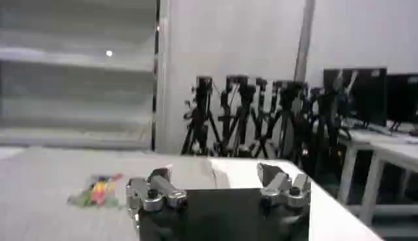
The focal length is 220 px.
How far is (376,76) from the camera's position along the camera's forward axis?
50.05 inches

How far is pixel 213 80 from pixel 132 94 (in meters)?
0.60

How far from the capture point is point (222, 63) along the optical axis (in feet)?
5.37

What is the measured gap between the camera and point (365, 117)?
4.598 feet

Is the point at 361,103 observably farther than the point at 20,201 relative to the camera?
Yes

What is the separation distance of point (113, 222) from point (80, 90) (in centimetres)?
119.0

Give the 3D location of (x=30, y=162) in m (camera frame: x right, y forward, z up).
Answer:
(-0.482, 0.569, -0.099)

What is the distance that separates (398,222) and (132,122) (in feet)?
6.09

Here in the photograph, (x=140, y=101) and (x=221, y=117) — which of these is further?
(x=140, y=101)

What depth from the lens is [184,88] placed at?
62.84 inches

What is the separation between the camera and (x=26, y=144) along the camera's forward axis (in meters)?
0.98

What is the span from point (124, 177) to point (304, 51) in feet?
5.53

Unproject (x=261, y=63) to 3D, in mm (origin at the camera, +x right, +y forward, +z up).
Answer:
(392, 1698, 476)

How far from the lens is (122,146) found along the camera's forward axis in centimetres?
103.5

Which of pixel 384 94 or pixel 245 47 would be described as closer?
pixel 384 94

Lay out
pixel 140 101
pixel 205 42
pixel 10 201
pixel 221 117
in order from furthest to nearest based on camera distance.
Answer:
pixel 205 42, pixel 140 101, pixel 221 117, pixel 10 201

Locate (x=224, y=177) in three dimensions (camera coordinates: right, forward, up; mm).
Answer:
(34, 574, -140)

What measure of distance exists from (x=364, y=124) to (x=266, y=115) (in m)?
0.83

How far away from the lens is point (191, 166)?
63.0 centimetres

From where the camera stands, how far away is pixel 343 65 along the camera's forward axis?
1.80 metres

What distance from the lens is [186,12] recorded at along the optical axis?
1523mm

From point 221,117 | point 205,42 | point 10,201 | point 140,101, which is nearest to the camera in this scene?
point 10,201

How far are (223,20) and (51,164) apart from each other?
143.5 centimetres
